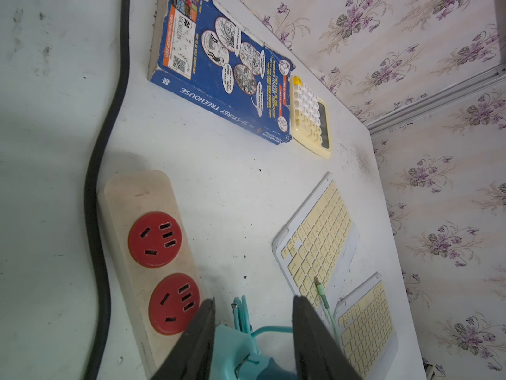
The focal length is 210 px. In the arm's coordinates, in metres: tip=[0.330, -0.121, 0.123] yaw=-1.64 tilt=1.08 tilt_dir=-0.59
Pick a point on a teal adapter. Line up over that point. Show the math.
Teal adapter: at (236, 348)
Going straight down, the gripper lands at: (178, 299)
Gap right in the picture ≈ 0.019 m
Gap up in the picture ≈ -0.023 m
Picture right, in the arm's axes = (cos(yaw), sin(yaw)) = (cos(-1.64), sin(-1.64)) = (-0.069, -0.998)
Picture up, in the arm's axes = (-sin(yaw), cos(yaw)) = (0.998, -0.069)
Move = gap right × picture right + gap up × picture up = 0.019 × (-0.069, -0.998) + (-0.023) × (0.998, -0.069) = (-0.024, -0.017) m
Goal = tip + move = (0.330, -0.121) + (-0.024, -0.017) = (0.306, -0.138) m
Length of the move = √((-0.024)² + (-0.017)²) = 0.029 m
Lined up to begin with (within 0.02 m)? 0.029 ≥ 0.02, so no
